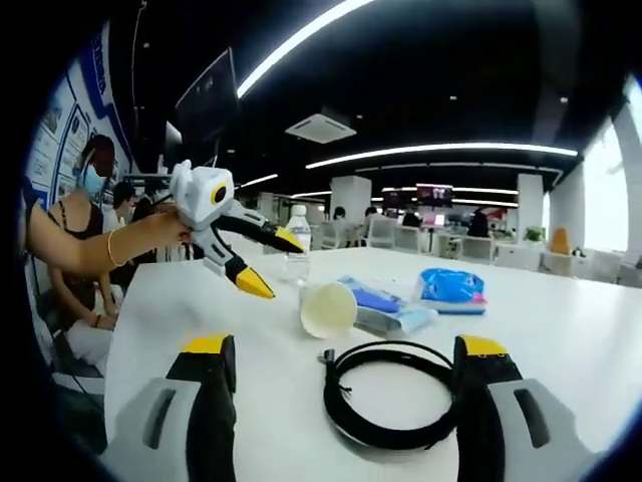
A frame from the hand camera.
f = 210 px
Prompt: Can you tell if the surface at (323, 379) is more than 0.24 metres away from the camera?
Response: nope

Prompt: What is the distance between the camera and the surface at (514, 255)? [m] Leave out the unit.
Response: 2.471

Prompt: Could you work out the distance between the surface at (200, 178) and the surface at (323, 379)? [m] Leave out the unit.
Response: 0.262

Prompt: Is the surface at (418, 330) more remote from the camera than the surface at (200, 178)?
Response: yep

